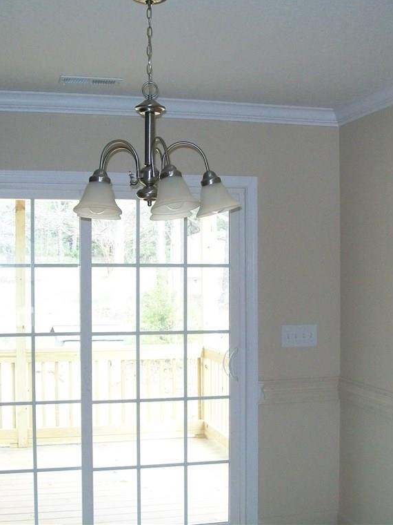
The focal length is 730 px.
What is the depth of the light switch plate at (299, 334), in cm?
414.4
